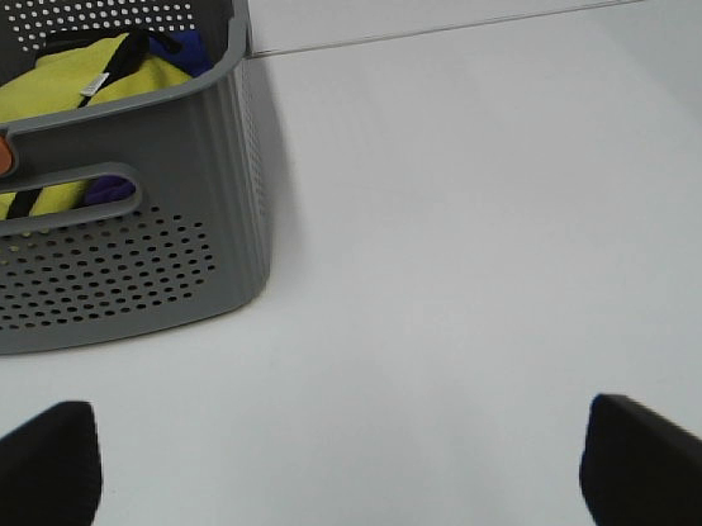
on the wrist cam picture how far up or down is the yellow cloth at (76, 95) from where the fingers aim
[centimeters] Up by 3.3 cm.
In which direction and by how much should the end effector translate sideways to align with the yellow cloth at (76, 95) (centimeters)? Left by 18.5 cm.
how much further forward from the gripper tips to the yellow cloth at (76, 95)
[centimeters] About 37.5 cm.
